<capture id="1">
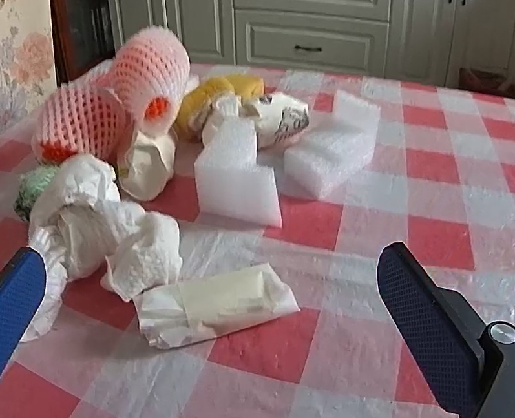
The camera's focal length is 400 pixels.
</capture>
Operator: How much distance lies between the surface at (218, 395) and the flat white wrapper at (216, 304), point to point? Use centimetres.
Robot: 5.6 centimetres
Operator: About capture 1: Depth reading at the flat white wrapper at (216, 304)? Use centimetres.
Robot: 23.5 centimetres
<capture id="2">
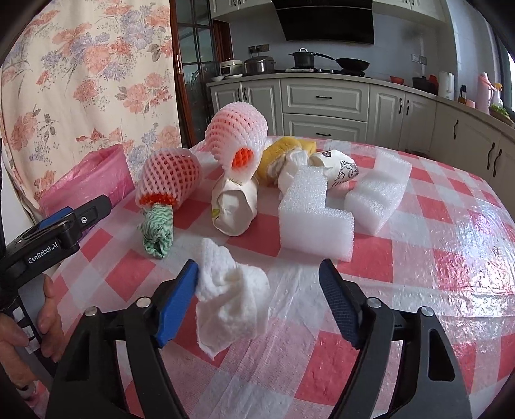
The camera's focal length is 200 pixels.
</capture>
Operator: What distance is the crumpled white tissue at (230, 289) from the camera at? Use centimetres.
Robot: 11.0 centimetres
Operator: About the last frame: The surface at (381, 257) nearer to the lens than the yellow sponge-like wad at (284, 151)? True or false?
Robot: true
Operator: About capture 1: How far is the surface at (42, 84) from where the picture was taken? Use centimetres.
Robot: 80.1 centimetres
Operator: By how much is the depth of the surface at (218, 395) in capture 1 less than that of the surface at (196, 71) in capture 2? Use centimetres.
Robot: 148.7 centimetres
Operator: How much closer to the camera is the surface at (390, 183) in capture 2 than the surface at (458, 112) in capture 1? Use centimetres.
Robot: 27.9 centimetres
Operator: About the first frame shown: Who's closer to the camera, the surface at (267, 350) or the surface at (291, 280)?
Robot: the surface at (267, 350)
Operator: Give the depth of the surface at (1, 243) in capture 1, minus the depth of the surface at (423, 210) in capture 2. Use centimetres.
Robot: 8.9 centimetres
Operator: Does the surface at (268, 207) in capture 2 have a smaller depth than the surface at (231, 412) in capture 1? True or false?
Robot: false
